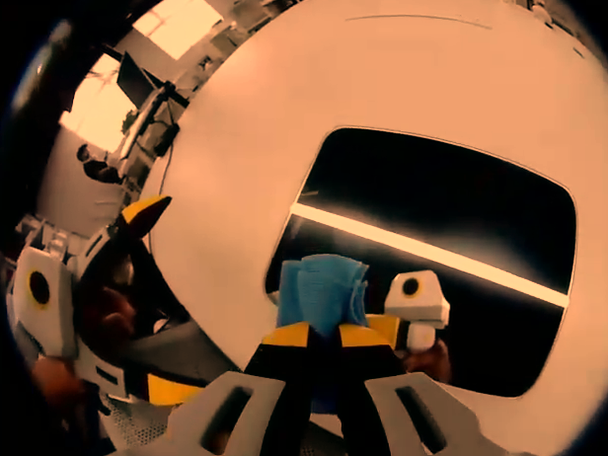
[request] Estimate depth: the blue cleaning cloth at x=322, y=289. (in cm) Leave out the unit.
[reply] 10.6
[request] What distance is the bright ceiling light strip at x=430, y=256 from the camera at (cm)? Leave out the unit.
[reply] 10.9
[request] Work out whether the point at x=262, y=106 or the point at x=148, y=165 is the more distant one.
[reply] point at x=148, y=165
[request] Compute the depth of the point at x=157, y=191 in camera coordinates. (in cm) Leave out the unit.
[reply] 37.5
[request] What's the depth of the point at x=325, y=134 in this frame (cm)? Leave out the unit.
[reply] 18.2
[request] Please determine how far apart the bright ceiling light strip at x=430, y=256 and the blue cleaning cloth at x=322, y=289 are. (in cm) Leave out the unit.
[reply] 6.9
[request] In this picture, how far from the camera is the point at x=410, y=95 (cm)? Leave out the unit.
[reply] 15.0
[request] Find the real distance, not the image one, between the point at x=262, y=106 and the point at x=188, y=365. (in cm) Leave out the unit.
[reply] 33.0
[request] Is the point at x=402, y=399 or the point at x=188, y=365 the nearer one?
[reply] point at x=402, y=399
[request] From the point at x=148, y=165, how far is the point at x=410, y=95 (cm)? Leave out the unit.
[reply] 196.8
